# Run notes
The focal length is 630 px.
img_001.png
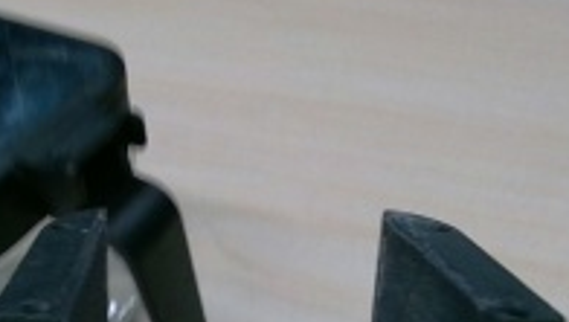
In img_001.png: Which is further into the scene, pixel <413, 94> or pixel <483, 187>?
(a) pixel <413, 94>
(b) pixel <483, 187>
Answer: a
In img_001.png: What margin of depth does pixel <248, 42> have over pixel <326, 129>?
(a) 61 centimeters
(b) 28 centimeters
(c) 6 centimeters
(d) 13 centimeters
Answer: c
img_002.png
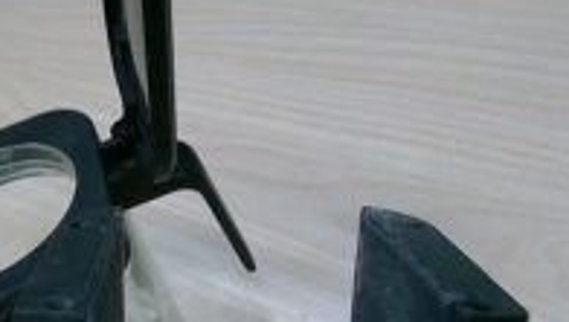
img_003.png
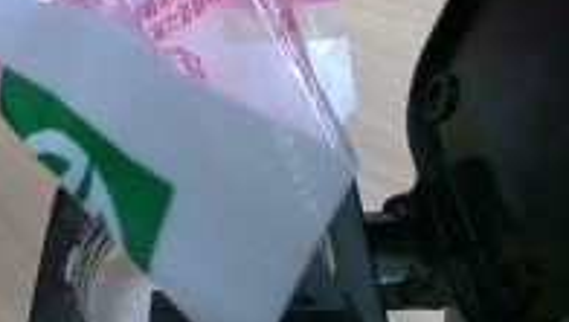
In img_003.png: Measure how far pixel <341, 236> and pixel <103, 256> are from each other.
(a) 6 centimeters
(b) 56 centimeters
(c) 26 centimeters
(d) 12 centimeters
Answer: a
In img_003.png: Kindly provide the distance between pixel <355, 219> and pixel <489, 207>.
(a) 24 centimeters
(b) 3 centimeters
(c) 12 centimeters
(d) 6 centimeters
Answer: b
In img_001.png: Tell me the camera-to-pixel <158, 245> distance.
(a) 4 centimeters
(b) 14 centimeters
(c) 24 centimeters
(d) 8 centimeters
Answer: b
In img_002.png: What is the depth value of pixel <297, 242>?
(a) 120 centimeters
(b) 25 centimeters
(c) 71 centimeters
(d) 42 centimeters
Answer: b
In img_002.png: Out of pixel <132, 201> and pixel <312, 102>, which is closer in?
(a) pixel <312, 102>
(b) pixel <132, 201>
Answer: b
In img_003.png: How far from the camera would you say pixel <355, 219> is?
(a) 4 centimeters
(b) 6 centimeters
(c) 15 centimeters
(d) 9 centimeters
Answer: c
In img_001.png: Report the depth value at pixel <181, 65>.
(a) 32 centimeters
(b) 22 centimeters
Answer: a
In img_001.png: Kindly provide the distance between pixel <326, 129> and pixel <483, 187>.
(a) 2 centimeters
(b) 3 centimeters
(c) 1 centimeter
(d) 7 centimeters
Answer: d
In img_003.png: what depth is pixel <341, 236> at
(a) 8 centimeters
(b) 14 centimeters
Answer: b
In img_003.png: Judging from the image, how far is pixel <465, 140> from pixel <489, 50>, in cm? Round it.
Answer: 2 centimeters
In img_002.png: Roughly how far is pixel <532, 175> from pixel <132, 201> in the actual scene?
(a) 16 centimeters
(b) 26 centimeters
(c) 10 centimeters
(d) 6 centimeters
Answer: a
